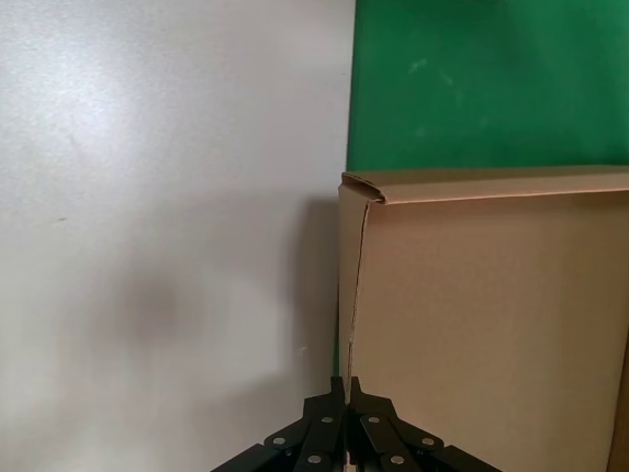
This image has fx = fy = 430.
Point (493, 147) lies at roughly 11.6 inches from the camera.
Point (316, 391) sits 10.1 inches from the camera.
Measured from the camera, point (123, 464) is 8.6 inches away.
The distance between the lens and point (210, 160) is 8.7 inches.
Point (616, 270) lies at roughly 11.0 inches from the camera.
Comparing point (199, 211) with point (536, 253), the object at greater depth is point (536, 253).
